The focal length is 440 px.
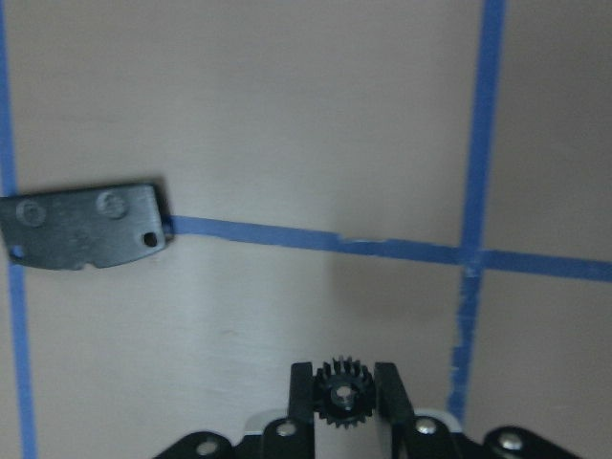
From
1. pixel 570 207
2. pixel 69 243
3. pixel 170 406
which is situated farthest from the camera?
pixel 170 406

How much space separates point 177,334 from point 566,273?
201mm

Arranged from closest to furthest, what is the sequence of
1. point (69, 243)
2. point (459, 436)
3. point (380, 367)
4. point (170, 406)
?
point (459, 436) < point (380, 367) < point (69, 243) < point (170, 406)

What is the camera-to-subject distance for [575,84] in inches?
7.66

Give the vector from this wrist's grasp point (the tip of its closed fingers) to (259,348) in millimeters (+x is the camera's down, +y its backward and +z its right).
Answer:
(6, -77, -39)

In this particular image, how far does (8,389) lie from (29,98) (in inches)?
6.73

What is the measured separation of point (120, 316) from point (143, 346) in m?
0.02

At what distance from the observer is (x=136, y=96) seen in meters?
0.22

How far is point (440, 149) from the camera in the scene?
8.14 inches

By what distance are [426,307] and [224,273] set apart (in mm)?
105

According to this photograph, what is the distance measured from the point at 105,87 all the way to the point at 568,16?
217mm

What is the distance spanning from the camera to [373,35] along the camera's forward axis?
20.1 cm

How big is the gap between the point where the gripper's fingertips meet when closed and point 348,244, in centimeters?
7.9

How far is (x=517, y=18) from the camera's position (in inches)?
7.58

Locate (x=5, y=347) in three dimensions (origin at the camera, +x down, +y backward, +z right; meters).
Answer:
(0.070, -0.257, -0.178)

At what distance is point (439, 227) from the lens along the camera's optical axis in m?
0.21

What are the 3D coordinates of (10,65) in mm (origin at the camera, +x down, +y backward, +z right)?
(-83, -224, -153)

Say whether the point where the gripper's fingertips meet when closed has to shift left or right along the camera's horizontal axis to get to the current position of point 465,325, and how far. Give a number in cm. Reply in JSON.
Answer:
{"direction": "right", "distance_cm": 6.6}

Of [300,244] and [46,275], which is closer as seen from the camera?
[300,244]

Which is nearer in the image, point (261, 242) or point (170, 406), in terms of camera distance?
point (261, 242)

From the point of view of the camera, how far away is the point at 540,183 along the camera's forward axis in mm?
204

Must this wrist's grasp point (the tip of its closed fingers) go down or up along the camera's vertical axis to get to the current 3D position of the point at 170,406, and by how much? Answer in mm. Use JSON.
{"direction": "down", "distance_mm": 43}

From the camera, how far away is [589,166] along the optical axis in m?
0.20

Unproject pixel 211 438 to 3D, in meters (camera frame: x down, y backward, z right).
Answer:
(0.050, -0.106, -0.024)

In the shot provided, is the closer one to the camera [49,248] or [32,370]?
[49,248]

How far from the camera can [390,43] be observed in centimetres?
20.1

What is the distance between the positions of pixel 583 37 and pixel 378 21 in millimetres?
89
